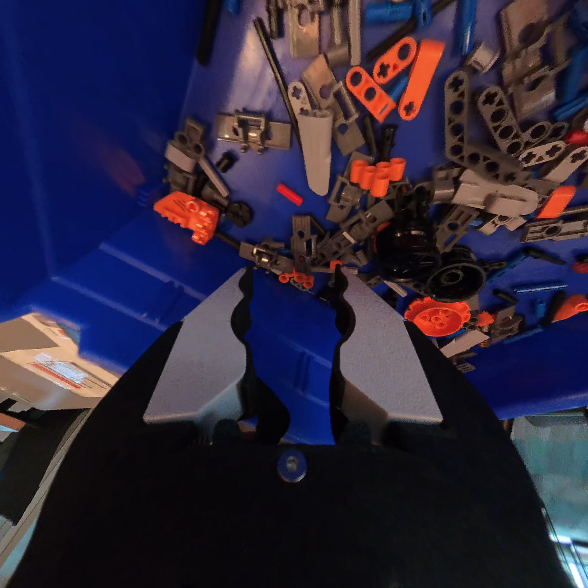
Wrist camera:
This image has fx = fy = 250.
Given the spot at x=165, y=316 and the spot at x=257, y=321, return the one farther from the camera.
The spot at x=257, y=321
Checking: how far is the spot at x=380, y=79 from the spot at x=308, y=340, in m?
0.140 meters
Taking depth into account, what's the distance between the spot at x=382, y=380 and the spot at x=165, y=316, in m?
0.110 meters
